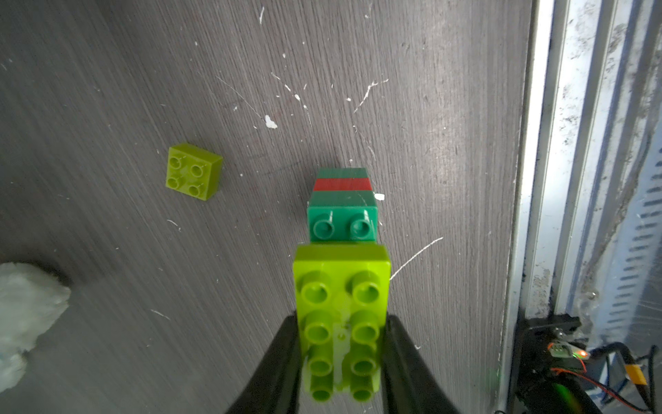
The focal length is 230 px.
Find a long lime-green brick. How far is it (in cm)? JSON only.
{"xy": [342, 286], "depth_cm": 7.5}
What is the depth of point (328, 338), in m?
0.077
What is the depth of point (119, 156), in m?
0.192
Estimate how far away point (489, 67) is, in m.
0.165
